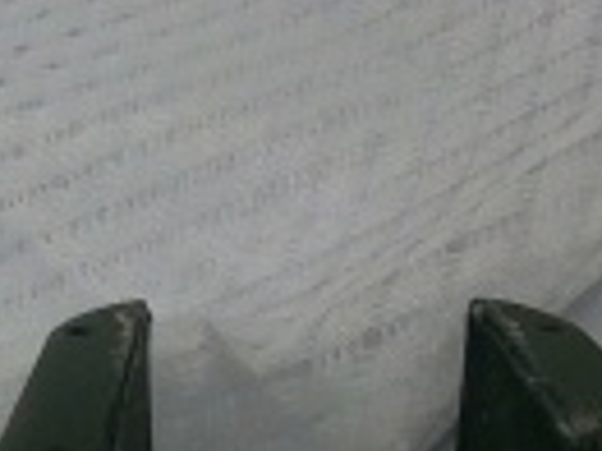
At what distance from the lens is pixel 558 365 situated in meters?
0.082

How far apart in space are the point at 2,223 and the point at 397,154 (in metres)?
0.050

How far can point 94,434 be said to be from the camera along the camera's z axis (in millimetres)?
74

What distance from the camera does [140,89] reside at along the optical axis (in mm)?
143

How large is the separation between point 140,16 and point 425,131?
0.047 m

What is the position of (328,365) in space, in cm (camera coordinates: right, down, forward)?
(0.3, 1.4, 10.0)

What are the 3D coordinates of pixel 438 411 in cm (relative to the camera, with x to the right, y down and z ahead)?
(1.3, 1.8, 9.8)

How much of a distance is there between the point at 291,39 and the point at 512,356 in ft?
0.233

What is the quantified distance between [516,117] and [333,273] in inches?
1.35

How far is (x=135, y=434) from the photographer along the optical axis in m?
0.086

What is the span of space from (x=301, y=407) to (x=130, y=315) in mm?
19

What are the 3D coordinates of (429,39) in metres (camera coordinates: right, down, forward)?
(0.017, -0.024, 0.140)

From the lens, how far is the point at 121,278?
0.379 ft

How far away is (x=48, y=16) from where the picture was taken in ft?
0.499

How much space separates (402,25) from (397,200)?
0.123ft

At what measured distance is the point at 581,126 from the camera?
119 mm

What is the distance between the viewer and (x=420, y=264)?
0.105m

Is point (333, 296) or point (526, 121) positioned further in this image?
point (526, 121)

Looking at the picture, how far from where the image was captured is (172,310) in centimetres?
11.0

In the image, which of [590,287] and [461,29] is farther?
[461,29]
